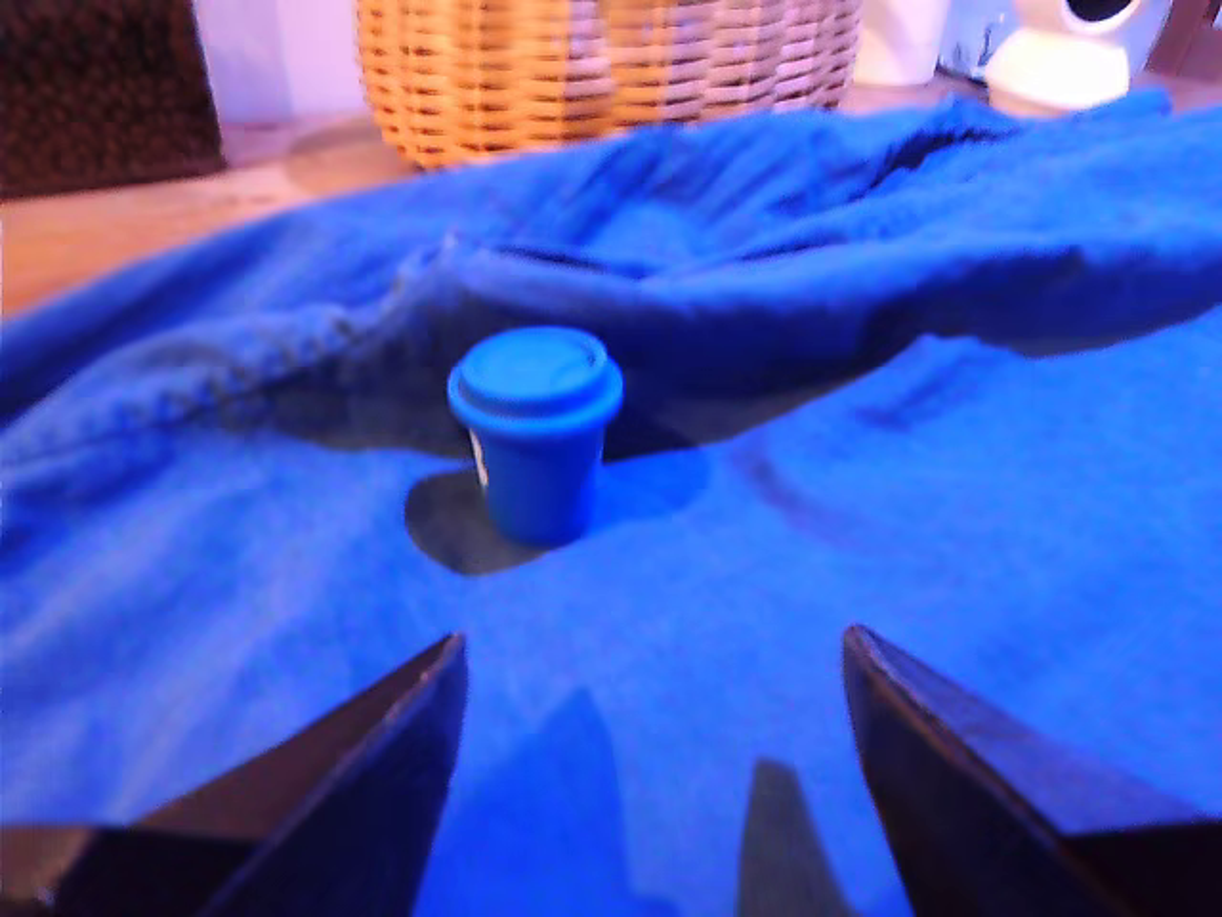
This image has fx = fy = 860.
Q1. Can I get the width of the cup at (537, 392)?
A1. 0.032m.

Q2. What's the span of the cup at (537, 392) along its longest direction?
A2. 0.047m.

